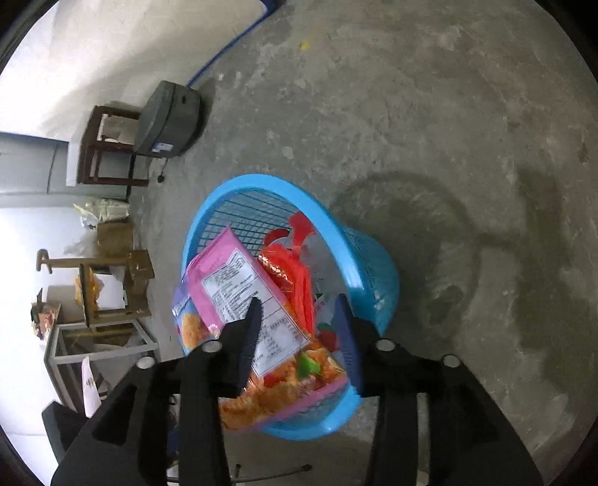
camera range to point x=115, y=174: 1.305 metres.
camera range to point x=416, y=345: 0.264 metres.
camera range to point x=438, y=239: 0.256 metres.
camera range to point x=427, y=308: 0.260 metres.
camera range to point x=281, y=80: 0.437 metres.
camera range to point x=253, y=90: 0.499 metres.
